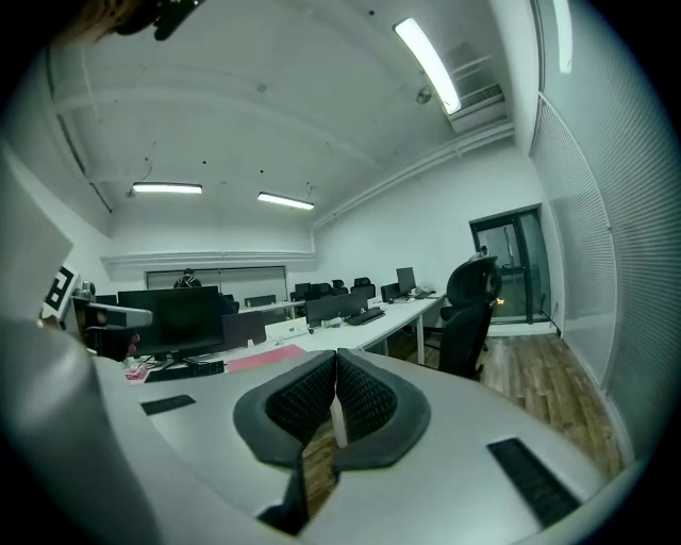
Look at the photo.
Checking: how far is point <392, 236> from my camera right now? 3135 millimetres
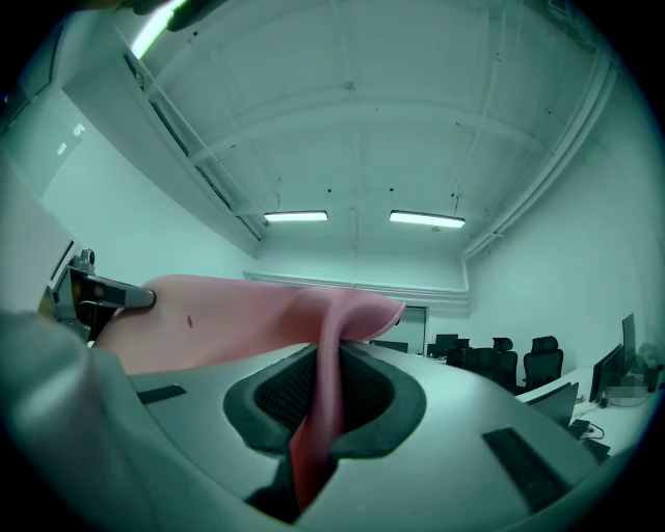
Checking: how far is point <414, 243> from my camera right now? 3477 millimetres
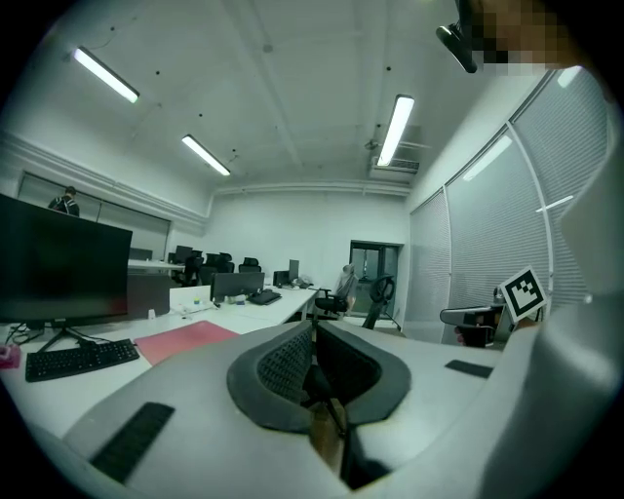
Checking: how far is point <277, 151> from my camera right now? 2829 millimetres
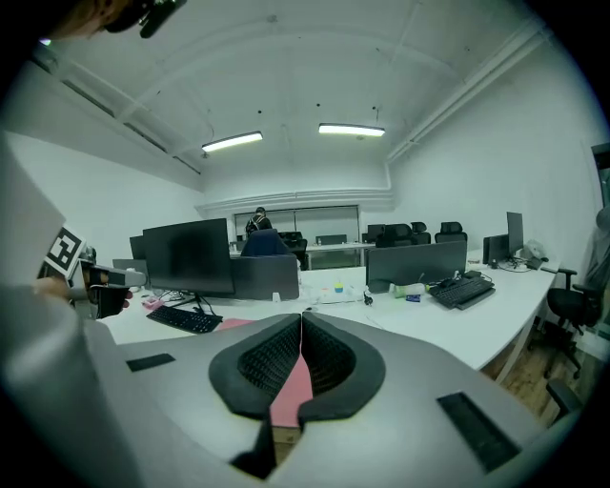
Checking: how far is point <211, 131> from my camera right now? 2299 millimetres
